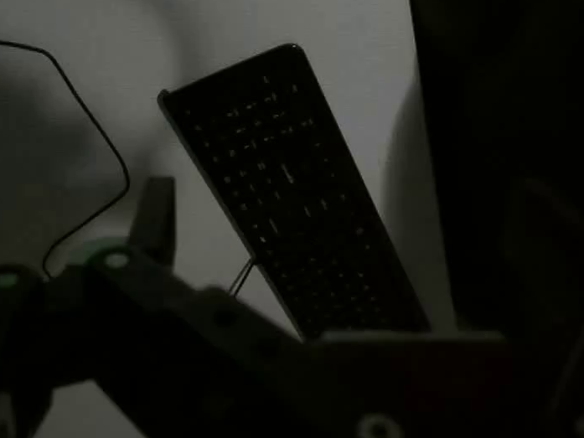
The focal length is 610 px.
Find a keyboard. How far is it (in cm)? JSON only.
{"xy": [283, 169], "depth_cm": 59.9}
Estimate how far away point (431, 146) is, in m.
0.589
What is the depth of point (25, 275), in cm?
11.1
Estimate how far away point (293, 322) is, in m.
0.724
